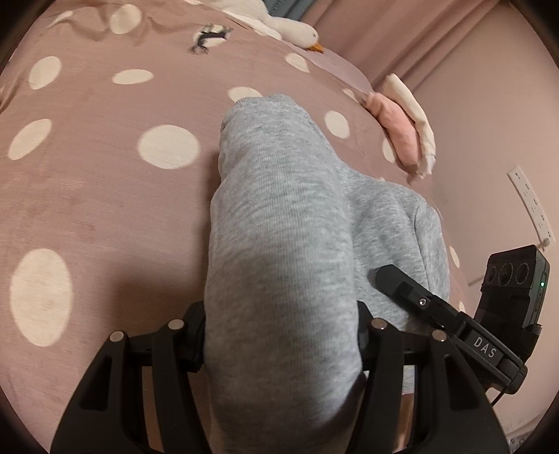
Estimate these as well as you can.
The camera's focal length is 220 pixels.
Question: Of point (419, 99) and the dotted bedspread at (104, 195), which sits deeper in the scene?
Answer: Point (419, 99), it's more distant.

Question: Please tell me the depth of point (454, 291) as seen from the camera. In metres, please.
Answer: That's 0.371 metres.

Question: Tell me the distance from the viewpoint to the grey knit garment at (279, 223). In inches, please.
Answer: Roughly 3.3 inches from the viewpoint.

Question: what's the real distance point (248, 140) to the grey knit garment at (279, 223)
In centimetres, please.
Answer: roughly 5.8 centimetres

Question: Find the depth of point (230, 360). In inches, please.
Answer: Around 2.6 inches.

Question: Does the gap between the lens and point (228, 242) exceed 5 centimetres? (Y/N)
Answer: Y.

